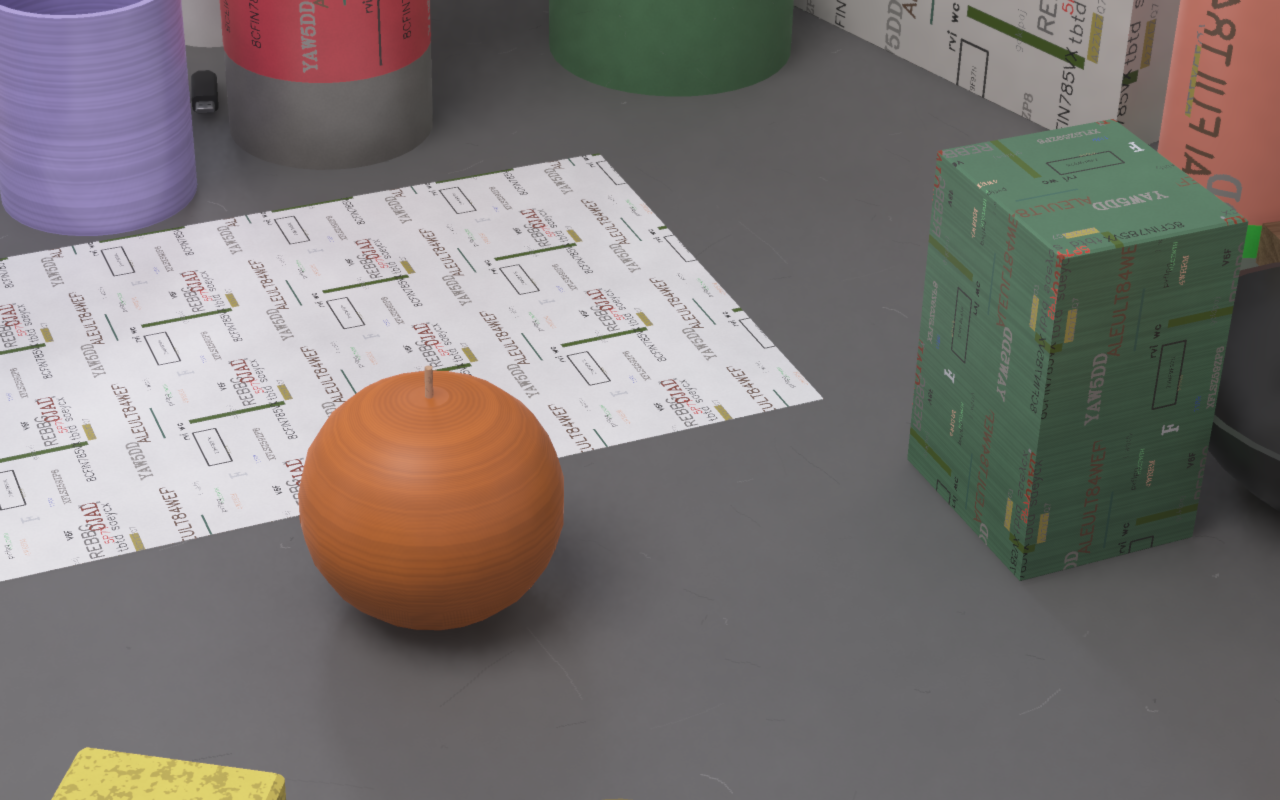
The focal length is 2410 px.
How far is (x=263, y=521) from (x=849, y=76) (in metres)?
0.42

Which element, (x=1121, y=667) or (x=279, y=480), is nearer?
(x=1121, y=667)

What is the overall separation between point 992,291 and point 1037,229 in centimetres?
3.5

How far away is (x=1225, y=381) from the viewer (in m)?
0.85

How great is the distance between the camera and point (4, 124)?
3.104ft

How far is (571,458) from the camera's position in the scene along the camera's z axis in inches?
32.82

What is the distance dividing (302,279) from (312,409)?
94 mm

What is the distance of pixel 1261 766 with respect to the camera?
0.70 metres

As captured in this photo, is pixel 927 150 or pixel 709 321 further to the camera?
pixel 927 150

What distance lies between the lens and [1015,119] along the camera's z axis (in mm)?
1068

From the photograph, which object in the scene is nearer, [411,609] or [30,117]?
[411,609]

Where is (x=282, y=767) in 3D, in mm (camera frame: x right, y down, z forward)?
(-103, 106, 696)

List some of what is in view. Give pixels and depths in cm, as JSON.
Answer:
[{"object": "plug", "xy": [204, 91], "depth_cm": 105.5}]

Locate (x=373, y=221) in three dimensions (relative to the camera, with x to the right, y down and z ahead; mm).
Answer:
(-108, -72, 975)

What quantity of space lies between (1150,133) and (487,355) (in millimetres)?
334

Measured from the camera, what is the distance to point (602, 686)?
73.0cm

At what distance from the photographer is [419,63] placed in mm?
1016

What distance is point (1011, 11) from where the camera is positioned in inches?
41.45
